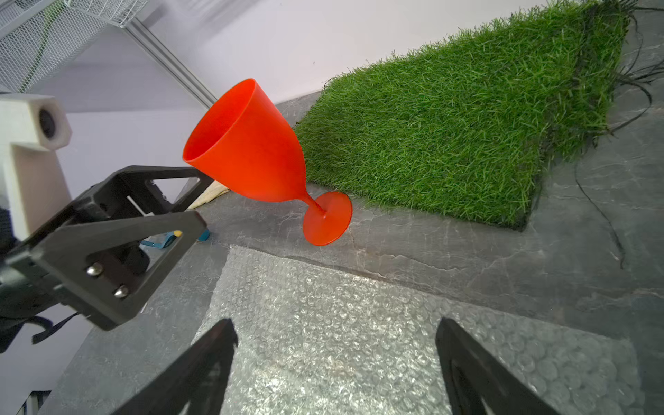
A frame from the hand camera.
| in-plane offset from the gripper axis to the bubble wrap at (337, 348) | 0.3 cm to the right, 12.4 cm down |
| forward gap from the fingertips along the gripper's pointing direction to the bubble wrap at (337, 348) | 7.6 cm |
